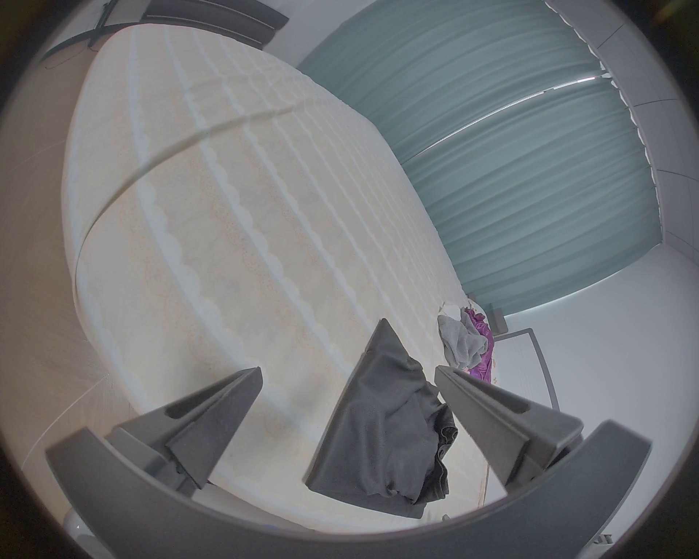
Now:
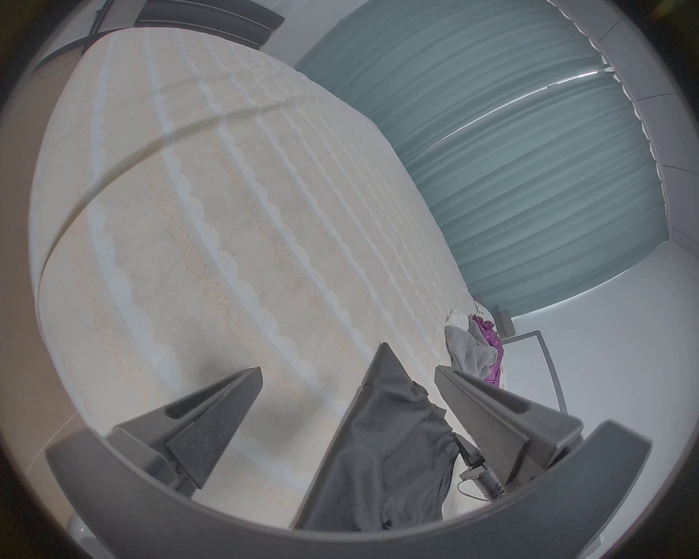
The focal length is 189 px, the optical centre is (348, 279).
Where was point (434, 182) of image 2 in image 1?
[432, 182]
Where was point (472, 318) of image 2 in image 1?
[464, 310]
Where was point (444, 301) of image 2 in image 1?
[438, 294]
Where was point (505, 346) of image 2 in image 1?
[496, 340]
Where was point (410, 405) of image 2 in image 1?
[406, 374]
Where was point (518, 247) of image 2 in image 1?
[511, 247]
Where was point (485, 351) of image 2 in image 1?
[476, 339]
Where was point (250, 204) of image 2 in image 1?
[274, 194]
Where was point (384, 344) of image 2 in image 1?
[384, 319]
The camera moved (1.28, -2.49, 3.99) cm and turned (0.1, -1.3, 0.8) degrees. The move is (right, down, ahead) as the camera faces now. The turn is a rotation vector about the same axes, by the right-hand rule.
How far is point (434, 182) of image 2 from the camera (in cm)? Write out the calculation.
In image 1: (432, 182)
Lens distortion: too large to triangulate
Depth ≈ 130.8 cm
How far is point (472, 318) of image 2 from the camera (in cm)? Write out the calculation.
In image 1: (464, 310)
Lens distortion: too large to triangulate
Depth ≈ 59.2 cm
